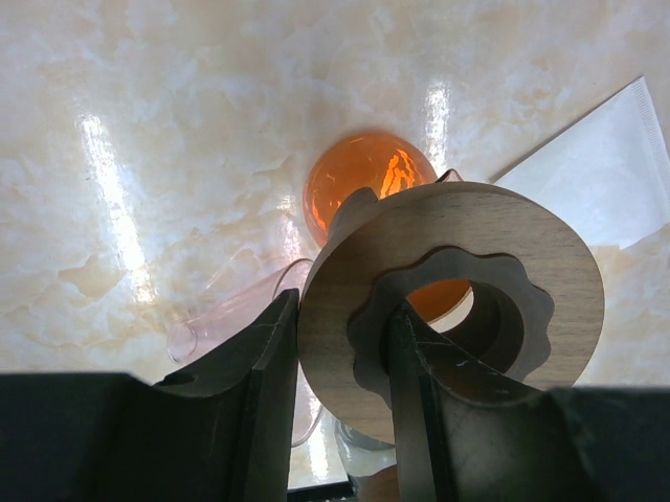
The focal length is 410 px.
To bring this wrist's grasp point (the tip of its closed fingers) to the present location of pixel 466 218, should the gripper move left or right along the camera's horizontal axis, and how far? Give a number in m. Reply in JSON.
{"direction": "right", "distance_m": 0.035}

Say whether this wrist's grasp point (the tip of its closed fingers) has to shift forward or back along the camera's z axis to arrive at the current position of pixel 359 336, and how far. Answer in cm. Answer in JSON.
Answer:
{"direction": "back", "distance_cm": 1.9}

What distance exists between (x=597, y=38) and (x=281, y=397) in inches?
11.34

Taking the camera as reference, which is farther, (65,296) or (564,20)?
(65,296)

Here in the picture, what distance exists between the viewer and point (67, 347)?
0.978 feet

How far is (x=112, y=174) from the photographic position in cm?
25.2

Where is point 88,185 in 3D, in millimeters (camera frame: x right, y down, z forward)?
(-157, -41, 253)

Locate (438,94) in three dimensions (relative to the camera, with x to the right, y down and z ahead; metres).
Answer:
(0.061, -0.099, 0.256)

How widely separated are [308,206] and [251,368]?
201 mm

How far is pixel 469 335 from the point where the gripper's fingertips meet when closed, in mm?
50

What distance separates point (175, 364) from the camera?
315 mm

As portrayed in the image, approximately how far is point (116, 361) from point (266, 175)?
18.6 centimetres

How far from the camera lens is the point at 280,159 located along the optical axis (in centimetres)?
26.1

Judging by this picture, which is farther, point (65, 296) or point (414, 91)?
point (65, 296)

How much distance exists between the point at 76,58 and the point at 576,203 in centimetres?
33.6

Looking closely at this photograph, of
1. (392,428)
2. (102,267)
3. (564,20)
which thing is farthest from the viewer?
(102,267)

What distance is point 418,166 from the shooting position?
10.50 inches

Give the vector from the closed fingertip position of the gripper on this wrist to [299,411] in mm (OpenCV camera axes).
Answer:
(-36, 118, 200)

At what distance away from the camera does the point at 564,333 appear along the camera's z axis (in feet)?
0.435

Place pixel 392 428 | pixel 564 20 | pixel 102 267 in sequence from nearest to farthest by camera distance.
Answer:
pixel 392 428 → pixel 564 20 → pixel 102 267

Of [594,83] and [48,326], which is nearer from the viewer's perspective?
[594,83]

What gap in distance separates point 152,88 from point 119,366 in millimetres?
206

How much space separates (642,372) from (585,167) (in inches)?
8.87

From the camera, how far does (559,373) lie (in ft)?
0.457

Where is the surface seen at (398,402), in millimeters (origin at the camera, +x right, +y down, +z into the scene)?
(16, 42, 113)

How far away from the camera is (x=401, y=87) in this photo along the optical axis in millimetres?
252

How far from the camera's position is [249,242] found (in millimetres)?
282
